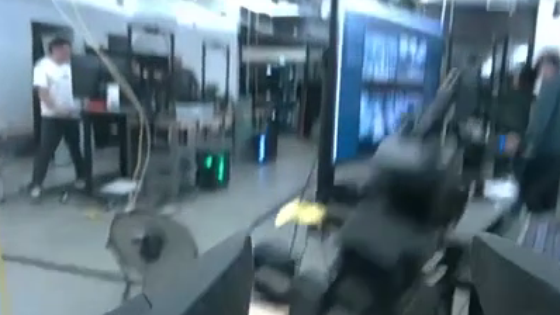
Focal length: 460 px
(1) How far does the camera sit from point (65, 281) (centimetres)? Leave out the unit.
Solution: 308.7
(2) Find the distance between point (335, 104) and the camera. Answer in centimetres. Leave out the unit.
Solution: 110.6
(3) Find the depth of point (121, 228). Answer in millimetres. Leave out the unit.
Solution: 2845
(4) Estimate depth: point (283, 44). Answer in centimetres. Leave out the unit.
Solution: 564.3
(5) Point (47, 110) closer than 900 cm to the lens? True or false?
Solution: True.
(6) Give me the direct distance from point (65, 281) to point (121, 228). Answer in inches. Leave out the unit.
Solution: 25.3
